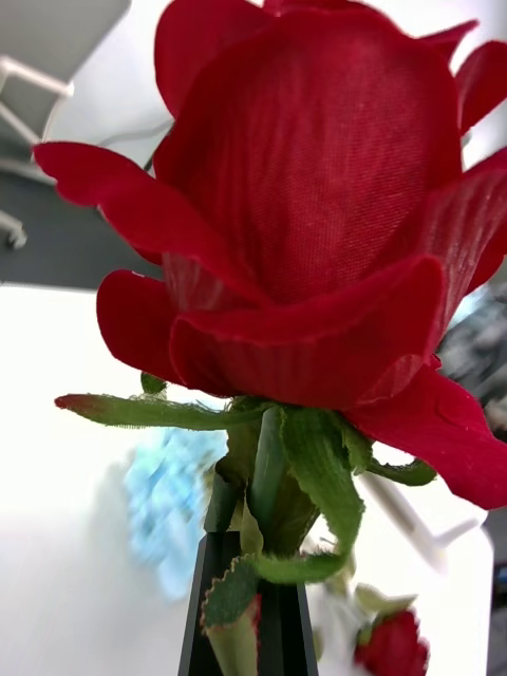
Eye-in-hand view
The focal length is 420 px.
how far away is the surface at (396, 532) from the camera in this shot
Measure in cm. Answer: 69.5 centimetres.
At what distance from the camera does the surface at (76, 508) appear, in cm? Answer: Roughly 35.6 centimetres from the viewpoint.
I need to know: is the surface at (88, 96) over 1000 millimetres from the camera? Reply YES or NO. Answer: YES
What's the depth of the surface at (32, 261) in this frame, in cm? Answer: 164.5 centimetres or so.
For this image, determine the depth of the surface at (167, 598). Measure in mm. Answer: Somewhere near 357 millimetres.
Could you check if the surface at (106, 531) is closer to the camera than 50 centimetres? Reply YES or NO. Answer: YES
